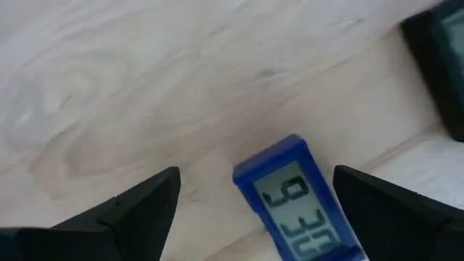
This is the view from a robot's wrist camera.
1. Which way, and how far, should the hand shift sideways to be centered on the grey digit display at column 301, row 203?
2.1 cm to the right
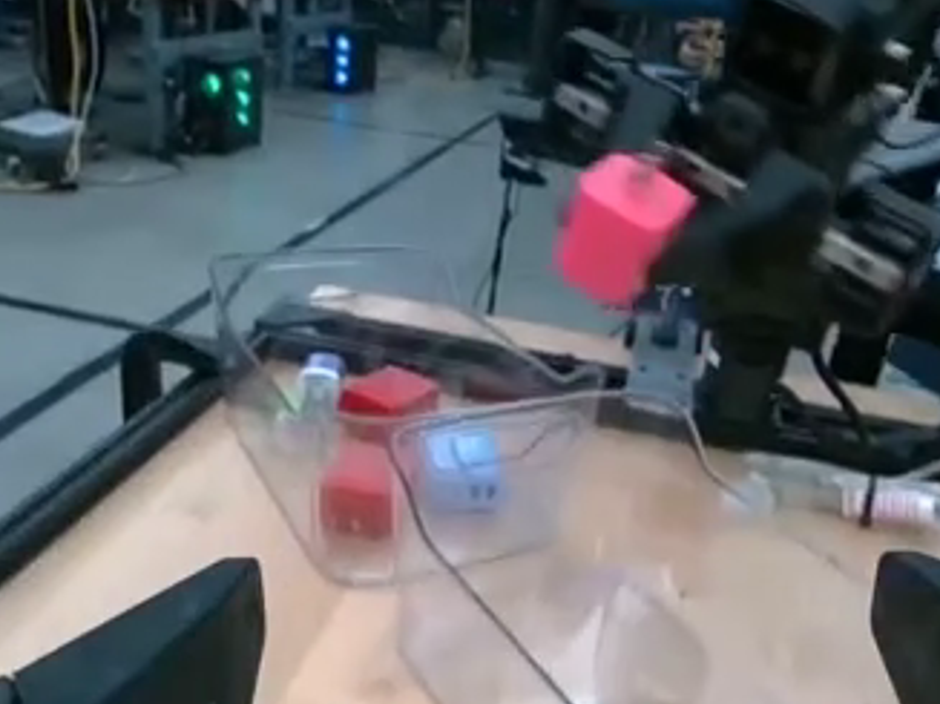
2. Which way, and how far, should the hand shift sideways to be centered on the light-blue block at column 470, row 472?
1.7 cm to the left
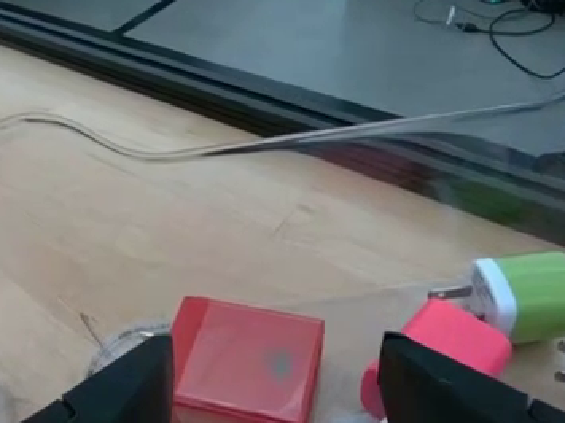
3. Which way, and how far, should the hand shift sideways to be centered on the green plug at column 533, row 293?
9.6 cm to the right
